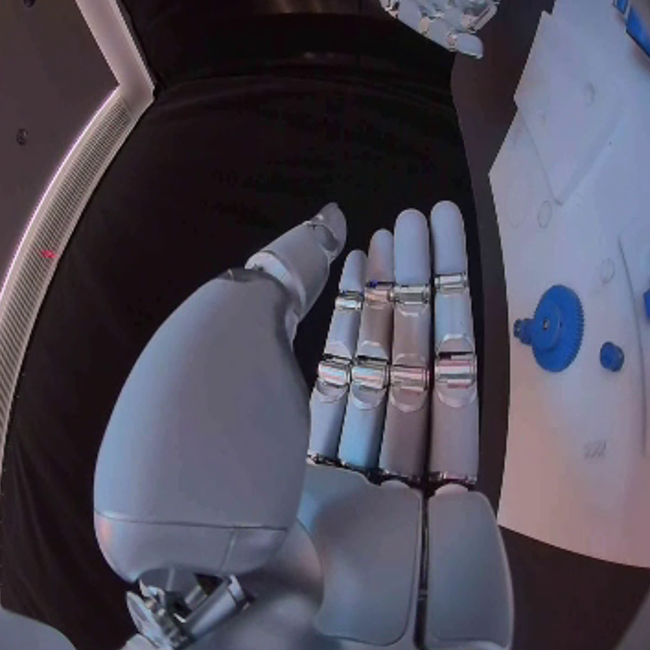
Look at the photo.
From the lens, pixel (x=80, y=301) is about 78 centimetres away.
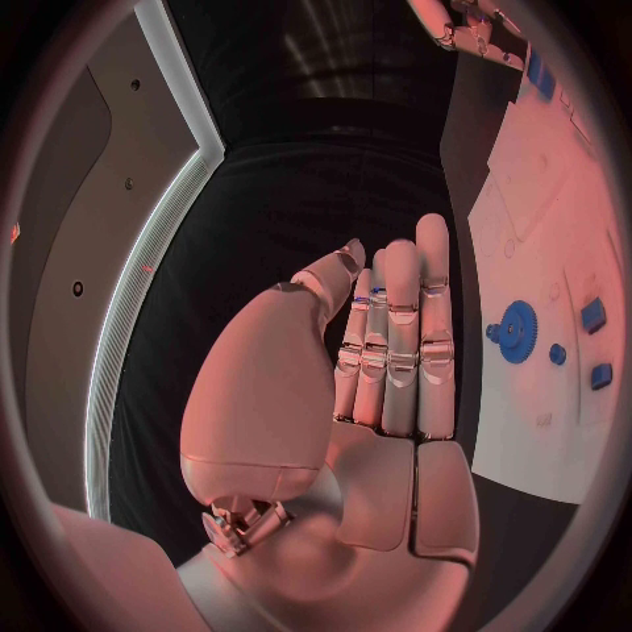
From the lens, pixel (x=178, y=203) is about 122 centimetres away.
